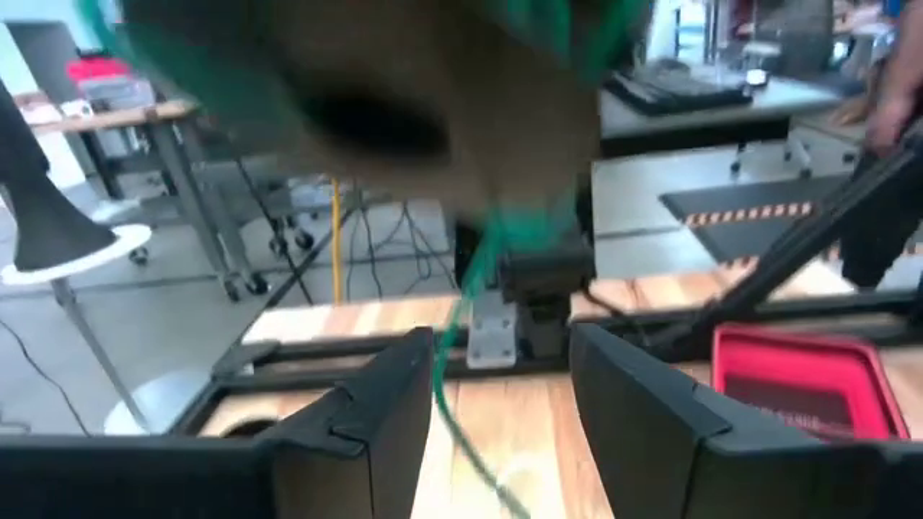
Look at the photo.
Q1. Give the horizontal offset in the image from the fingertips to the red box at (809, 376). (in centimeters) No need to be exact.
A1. 28 centimeters to the right.

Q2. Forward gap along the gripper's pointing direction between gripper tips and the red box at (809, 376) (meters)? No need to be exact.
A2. 0.24 meters.

